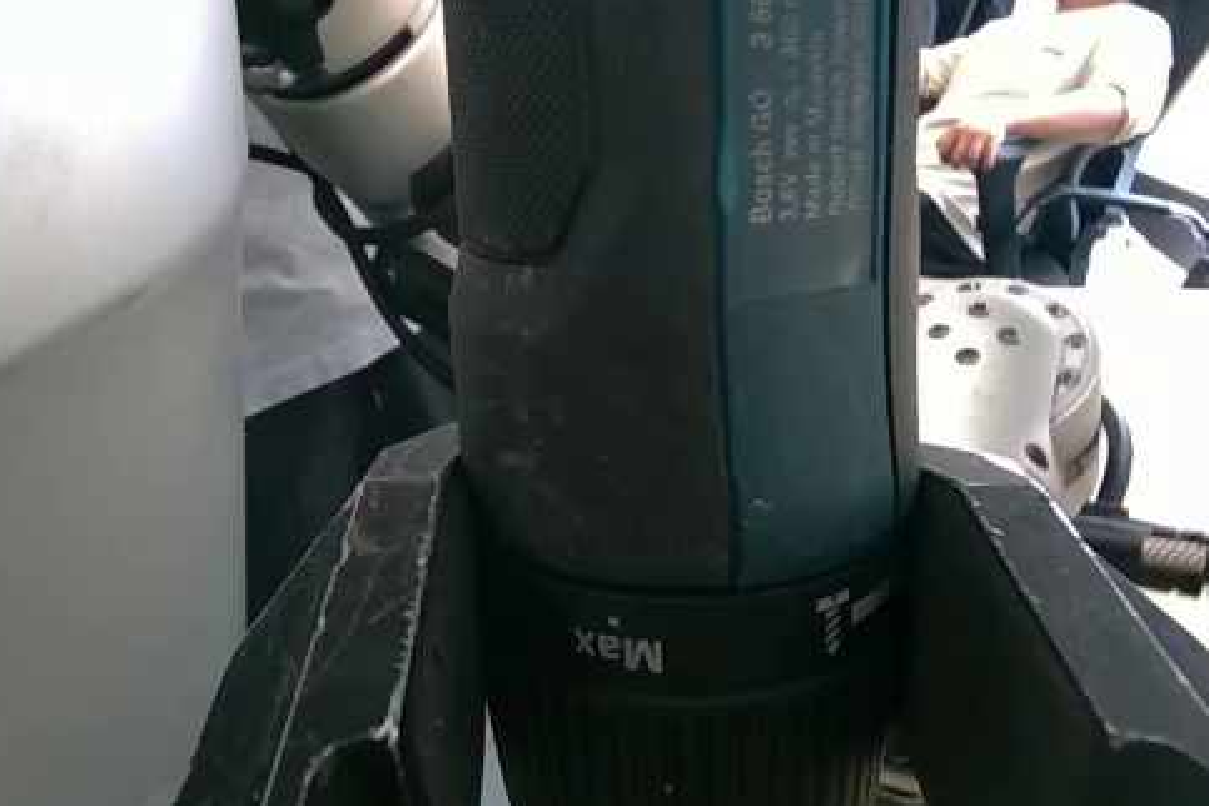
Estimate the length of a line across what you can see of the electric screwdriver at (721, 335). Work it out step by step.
True size ≈ 3.5 cm
Opposite edges: (454, 335), (912, 335)
Size in pixels = 912 − 454 = 458 px
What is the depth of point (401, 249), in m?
0.314
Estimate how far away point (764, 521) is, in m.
0.072
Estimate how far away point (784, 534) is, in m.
0.072
